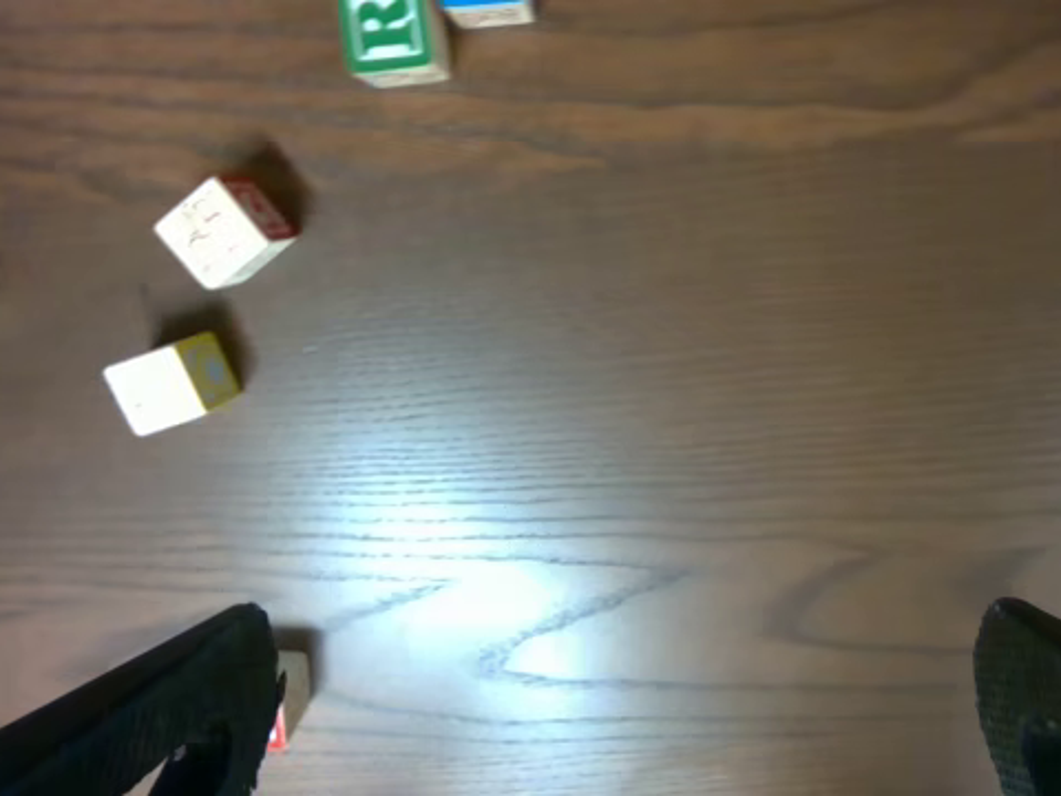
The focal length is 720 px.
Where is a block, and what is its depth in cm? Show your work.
Location: (226, 231)
Endpoints: (185, 267), (265, 197)
Size in the image = sqrt((265 - 185)**2 + (267 - 197)**2) = 106 px
Real size ~ 3.9 cm
Distance from the camera = focal length * real size / size in the image = 720 * 3.9 / 106 = 26.5 cm
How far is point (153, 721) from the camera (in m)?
0.07
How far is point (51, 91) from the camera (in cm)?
27.6
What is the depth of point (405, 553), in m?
0.33
